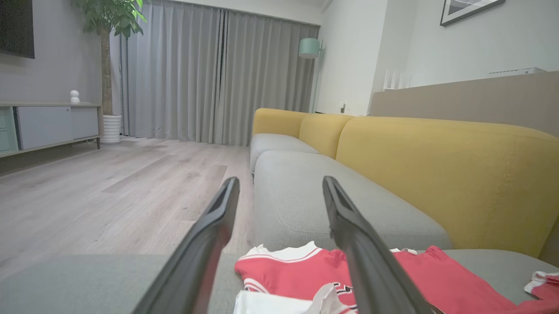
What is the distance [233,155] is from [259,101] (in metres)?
1.19

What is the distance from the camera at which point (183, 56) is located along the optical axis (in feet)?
10.52

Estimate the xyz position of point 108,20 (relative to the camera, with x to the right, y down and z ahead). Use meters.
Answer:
(-1.962, -1.685, 2.341)

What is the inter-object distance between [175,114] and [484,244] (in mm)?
3743

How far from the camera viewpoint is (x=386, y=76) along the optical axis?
171.3 centimetres

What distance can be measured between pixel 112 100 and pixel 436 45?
3.74m

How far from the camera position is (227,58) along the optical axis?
329.3cm

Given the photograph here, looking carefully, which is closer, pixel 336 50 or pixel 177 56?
pixel 336 50

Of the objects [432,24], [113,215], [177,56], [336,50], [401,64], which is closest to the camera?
[113,215]

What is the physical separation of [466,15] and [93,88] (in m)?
3.77

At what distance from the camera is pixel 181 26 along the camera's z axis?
3105 millimetres

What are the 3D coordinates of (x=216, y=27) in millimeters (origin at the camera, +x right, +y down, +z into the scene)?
(-941, -2102, 3170)

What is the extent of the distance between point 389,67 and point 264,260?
1949 millimetres

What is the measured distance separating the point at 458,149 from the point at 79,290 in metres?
0.98

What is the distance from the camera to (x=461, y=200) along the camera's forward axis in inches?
25.83

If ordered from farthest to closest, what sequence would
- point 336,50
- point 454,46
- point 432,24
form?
point 336,50
point 432,24
point 454,46

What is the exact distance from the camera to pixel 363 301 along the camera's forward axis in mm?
61

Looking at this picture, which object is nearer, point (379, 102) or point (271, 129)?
point (379, 102)

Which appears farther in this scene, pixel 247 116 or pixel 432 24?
pixel 247 116

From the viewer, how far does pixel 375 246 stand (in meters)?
0.07

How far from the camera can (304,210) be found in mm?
622

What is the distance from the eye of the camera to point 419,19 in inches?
64.38

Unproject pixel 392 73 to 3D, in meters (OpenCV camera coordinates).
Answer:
(0.919, -0.747, 1.699)
